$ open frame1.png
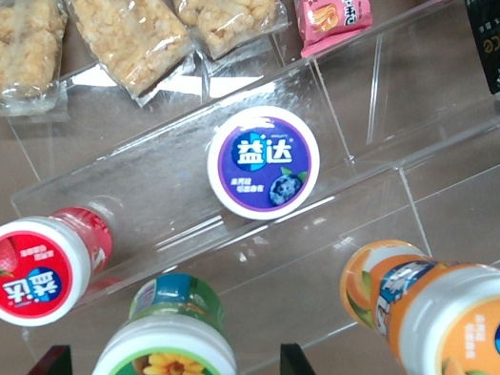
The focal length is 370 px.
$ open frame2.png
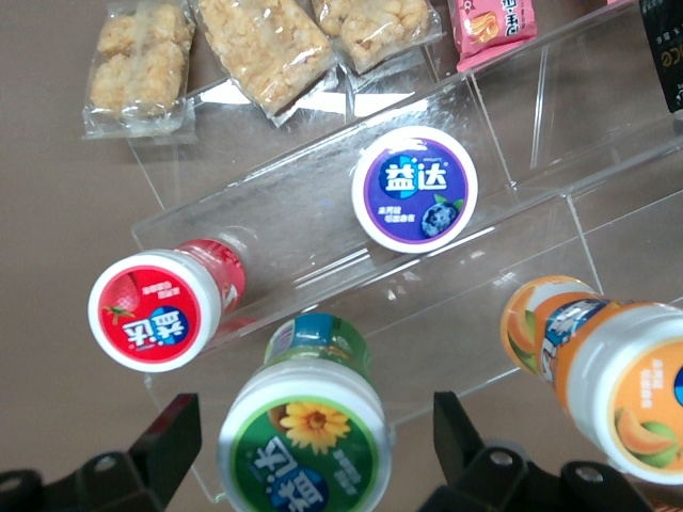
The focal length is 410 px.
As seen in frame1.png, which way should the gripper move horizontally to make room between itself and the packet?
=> right
